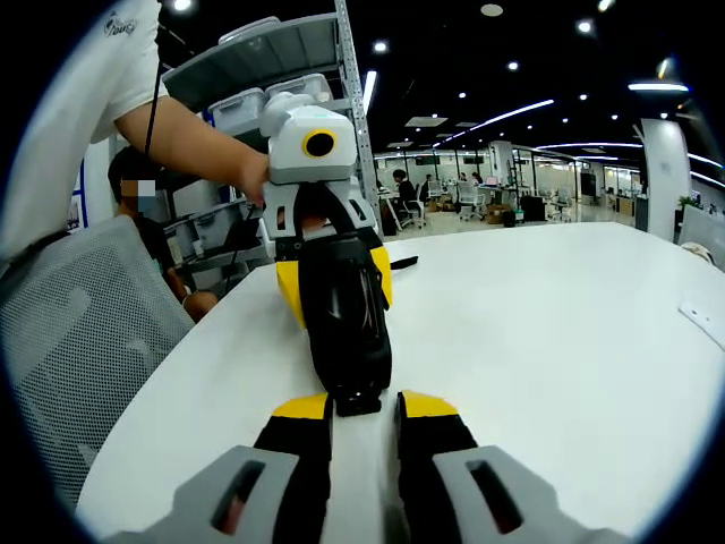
I need to know which is nearer the camera, the spot at pixel <364, 138> or the tape measure at <346, 307>. the tape measure at <346, 307>
depth from camera for the spot at pixel <527, 221>
Answer in mm. 3726 mm
Looking at this photo, what's the depth of the spot at pixel <255, 304>? Answer in mm. 282 mm
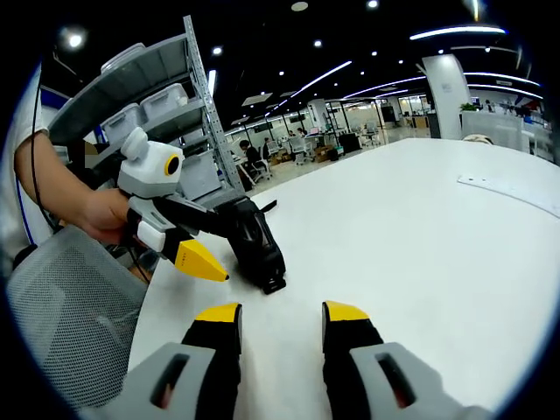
I need to know which is nearer the camera, the spot at pixel <199, 171> or the small end hook at <276, 283>. the small end hook at <276, 283>
depth from camera for the spot at pixel <349, 201>
Answer in mm. 306 mm
Looking at this photo, what's the depth of the spot at pixel <305, 261>? Answer in mm. 204 mm
